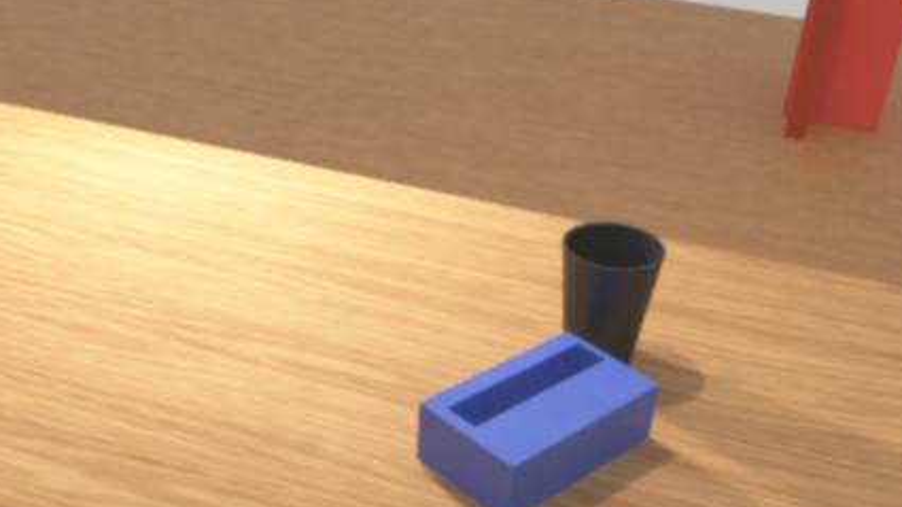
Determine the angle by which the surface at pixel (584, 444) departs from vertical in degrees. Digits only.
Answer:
0
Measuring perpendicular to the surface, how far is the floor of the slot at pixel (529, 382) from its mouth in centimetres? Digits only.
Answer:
2
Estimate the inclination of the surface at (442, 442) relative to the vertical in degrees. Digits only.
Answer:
0
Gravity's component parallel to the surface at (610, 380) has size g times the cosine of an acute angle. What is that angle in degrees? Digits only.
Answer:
90
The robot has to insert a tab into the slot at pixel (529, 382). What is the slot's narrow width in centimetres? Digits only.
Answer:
3
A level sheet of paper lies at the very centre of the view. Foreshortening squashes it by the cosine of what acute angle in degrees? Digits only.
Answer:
62
